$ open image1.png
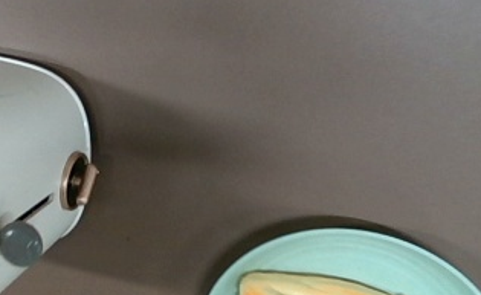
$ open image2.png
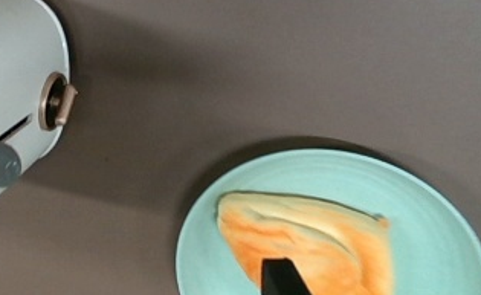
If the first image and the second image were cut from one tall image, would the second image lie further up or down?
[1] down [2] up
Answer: 1
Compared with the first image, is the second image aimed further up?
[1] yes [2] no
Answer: 2
